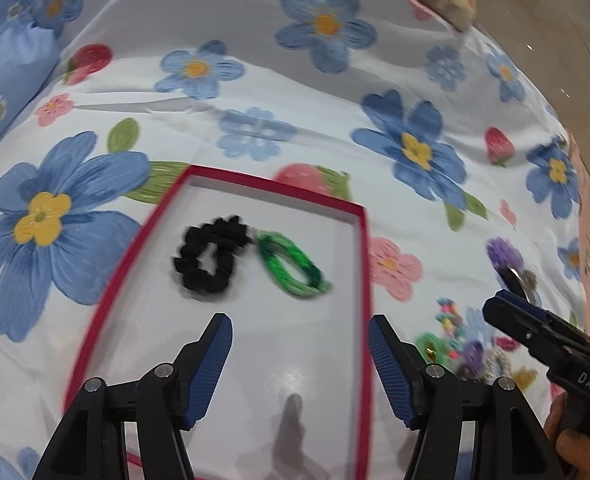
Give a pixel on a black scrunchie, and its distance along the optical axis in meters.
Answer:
[209,257], 0.228 meters

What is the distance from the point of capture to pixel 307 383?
0.605 ft

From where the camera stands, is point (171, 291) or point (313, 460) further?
point (171, 291)

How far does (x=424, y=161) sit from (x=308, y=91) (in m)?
0.260

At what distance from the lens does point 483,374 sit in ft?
0.675

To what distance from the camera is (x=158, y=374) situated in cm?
7.2

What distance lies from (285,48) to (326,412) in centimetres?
49.2

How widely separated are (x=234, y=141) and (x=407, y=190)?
0.265 metres

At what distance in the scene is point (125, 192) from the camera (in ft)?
0.791

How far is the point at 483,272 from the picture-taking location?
32.7 cm

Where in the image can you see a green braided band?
(293, 263)

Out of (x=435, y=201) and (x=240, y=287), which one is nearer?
(x=240, y=287)

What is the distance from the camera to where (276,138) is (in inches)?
14.28

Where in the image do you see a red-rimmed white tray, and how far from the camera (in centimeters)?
[365,269], 24.4 centimeters

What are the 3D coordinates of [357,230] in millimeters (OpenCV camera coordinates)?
(73, -11, 300)

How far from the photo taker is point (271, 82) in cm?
38.4

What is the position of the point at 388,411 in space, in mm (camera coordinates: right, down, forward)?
(79, 144, 178)

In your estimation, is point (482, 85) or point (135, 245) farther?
point (482, 85)

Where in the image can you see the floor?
[588, 56]

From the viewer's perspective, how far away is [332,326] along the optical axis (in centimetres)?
22.2

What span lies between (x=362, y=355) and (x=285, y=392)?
0.070 meters
